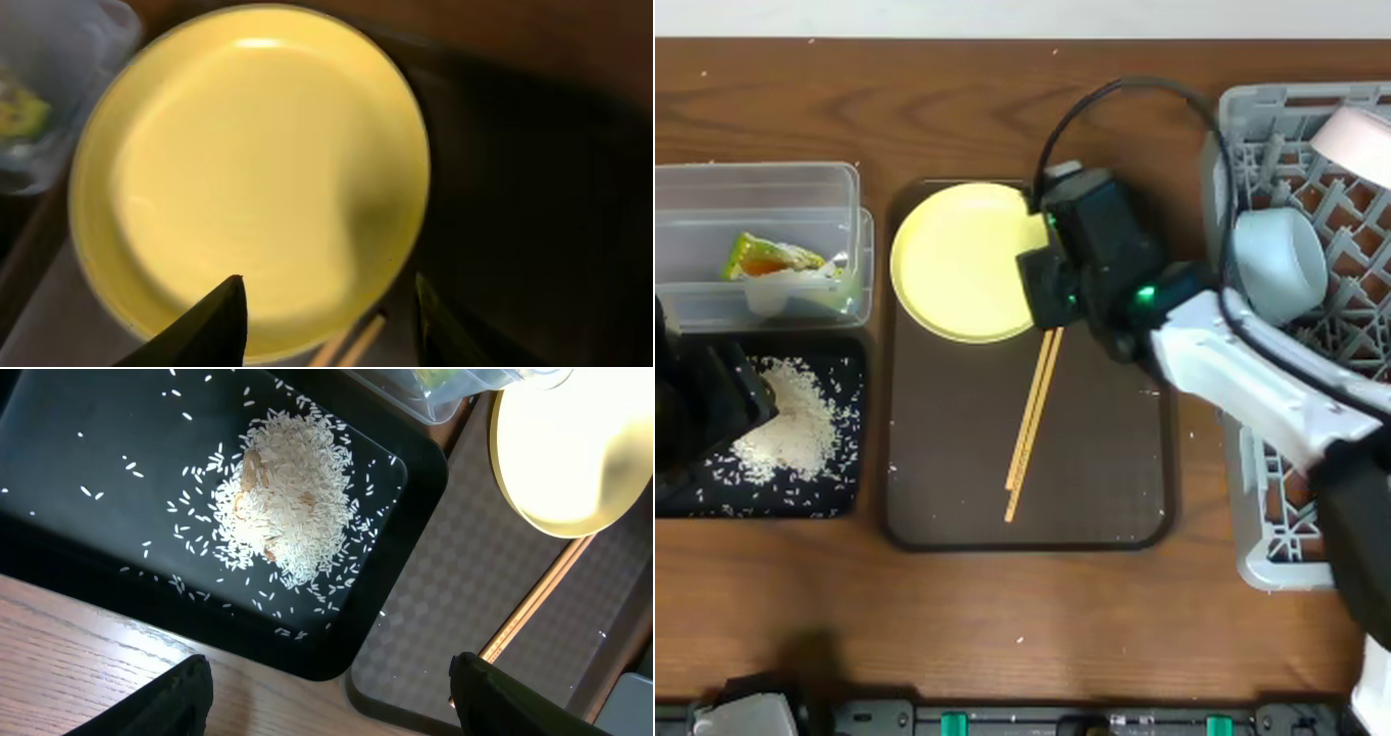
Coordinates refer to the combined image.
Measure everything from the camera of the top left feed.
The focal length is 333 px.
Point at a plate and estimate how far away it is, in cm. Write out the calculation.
Pixel: (255, 163)
Opposite edges: (79, 142), (422, 219)
Span in the image = √((422 - 79)² + (219 - 142)²) = 352 px
Real span ≈ 18.6 cm
Distance = focal length × real span / span in the image = 333 × 18.6 / 352 = 17.6 cm
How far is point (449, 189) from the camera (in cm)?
17.0
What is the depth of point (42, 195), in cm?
19.2
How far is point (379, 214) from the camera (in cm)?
16.8
